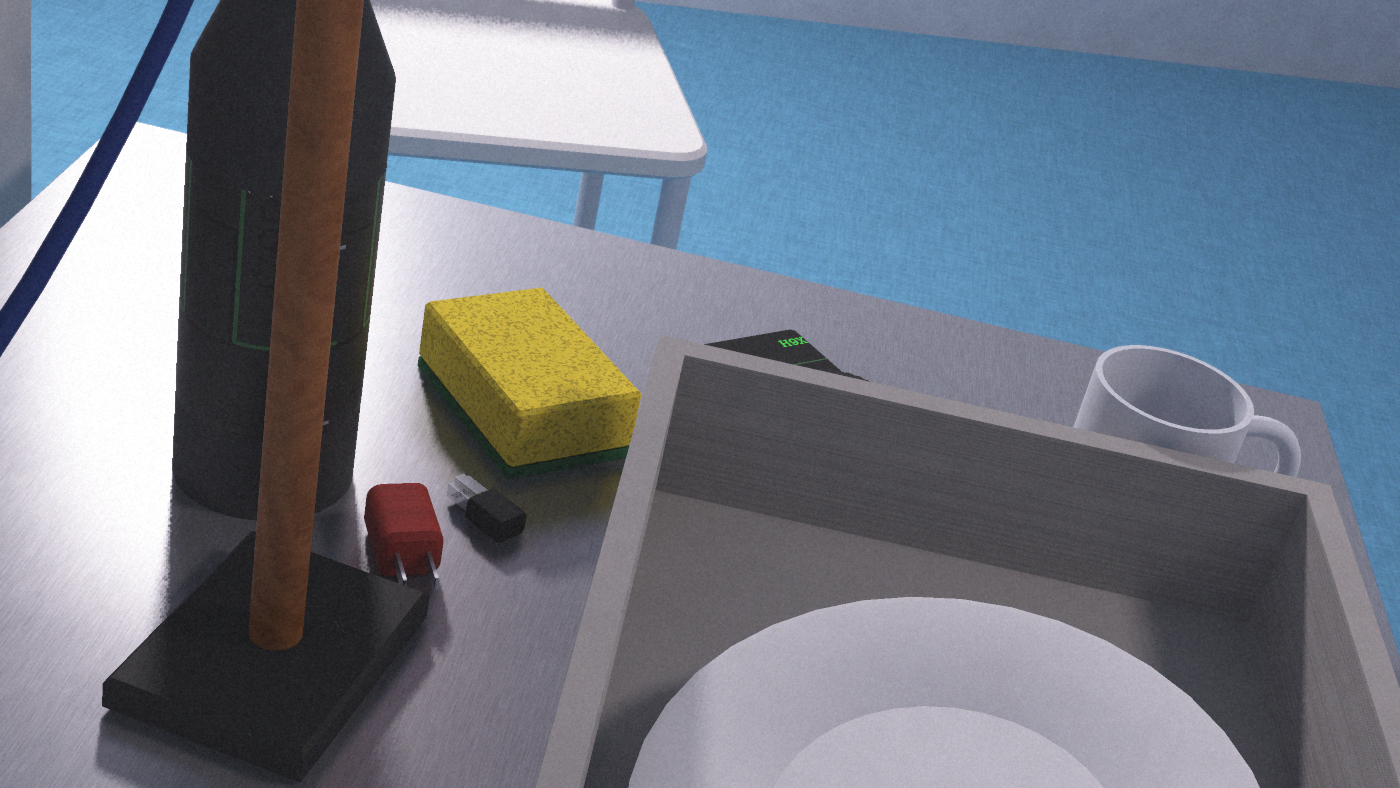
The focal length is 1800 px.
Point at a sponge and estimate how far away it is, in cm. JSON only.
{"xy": [527, 382], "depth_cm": 80.5}
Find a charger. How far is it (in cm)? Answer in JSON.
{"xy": [404, 531], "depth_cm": 72.0}
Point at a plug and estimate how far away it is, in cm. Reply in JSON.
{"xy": [487, 508], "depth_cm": 76.2}
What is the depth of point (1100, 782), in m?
0.631
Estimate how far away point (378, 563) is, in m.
0.724
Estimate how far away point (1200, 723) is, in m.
0.639
